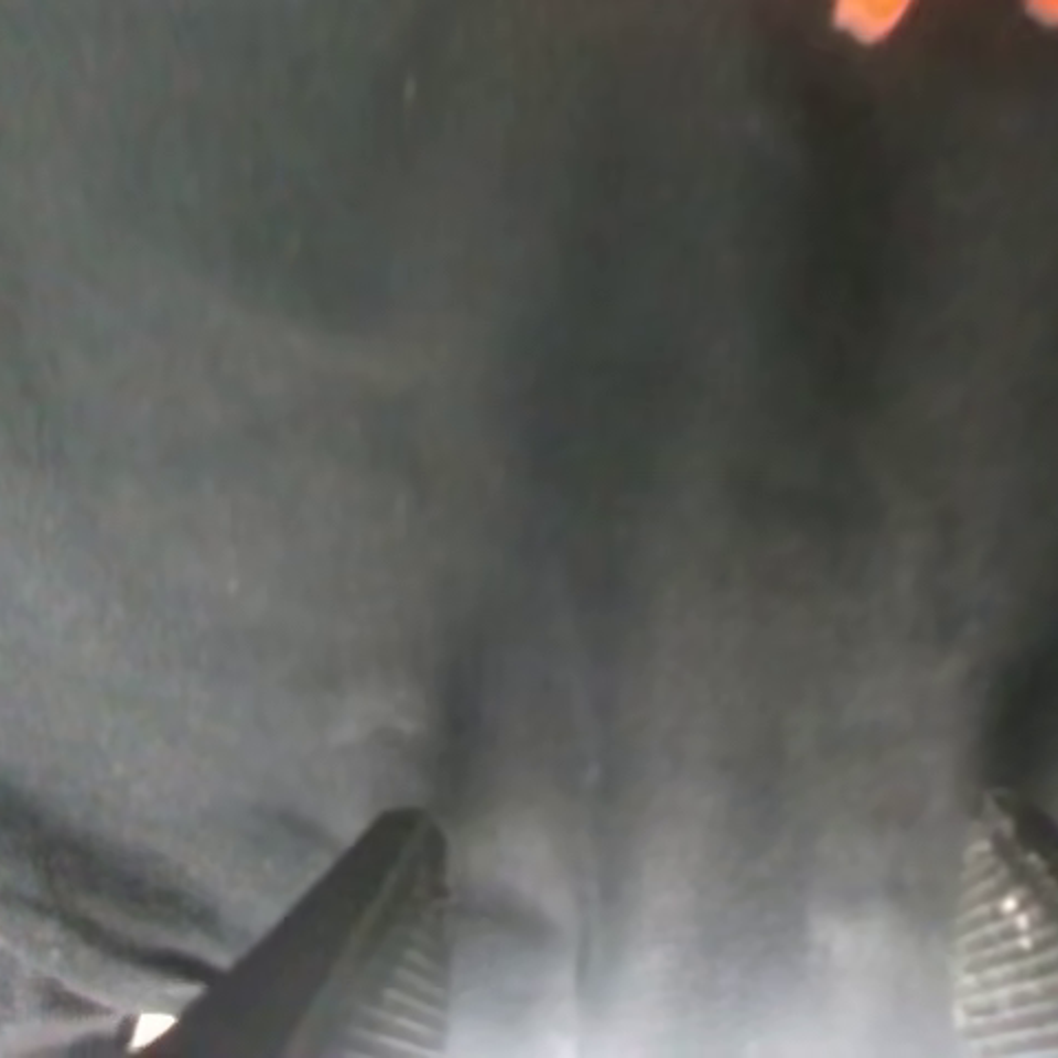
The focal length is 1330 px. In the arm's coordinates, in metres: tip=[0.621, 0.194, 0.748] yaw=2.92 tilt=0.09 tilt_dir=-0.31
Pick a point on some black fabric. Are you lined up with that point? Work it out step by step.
Black fabric: at (649, 439)
Where the gripper would land: (690, 817)
Offset right in the picture ≈ -0.004 m
Offset up in the picture ≈ 0.039 m
Picture right, in the arm's axes = (cos(yaw), sin(yaw)) = (cos(2.92), sin(2.92)) = (-0.976, 0.220)
Picture up, in the arm's axes = (-sin(yaw), cos(yaw)) = (-0.220, -0.976)
Move = offset right * picture right + offset up * picture up = -0.004 * (-0.976, 0.220) + 0.039 * (-0.220, -0.976) = (-0.005, -0.039) m
Goal = tip + move = (0.621, 0.194) + (-0.005, -0.039) = (0.616, 0.155) m
Length of the move = sqrt((-0.005)^2 + (-0.039)^2) = 0.039 m
Lined up (within 0.02 m)? 0.039 >= 0.02, so no
